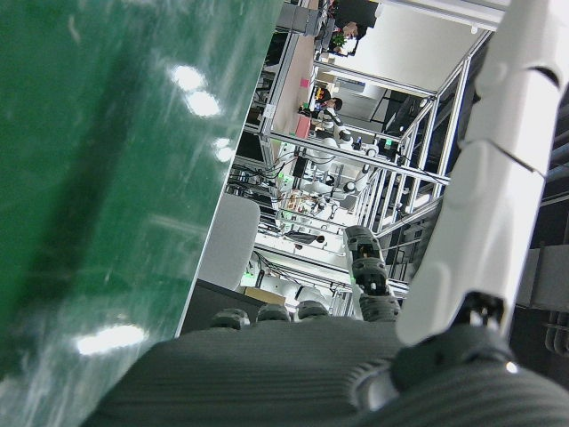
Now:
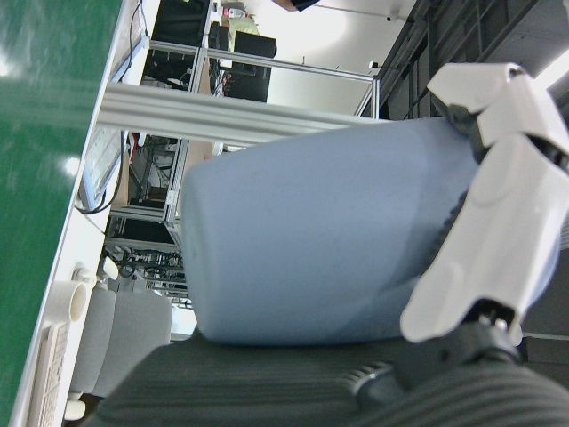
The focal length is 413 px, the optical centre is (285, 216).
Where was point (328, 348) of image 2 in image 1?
moved
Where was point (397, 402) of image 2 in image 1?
on the gripper
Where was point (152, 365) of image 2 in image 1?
on the gripper
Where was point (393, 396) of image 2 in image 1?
on the gripper
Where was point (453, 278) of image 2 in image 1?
moved
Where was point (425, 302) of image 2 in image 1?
moved
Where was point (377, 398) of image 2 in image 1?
on the gripper
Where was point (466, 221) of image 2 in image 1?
moved
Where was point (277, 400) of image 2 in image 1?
moved
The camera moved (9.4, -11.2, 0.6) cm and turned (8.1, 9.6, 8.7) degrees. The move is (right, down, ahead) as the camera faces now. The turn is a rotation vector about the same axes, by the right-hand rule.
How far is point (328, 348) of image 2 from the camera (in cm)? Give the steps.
In image 1: it moved, so can't triangulate
Depth: about 11.1 cm
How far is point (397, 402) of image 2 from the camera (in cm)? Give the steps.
In image 1: it moves with the camera, so can't triangulate
Depth: about 7.5 cm
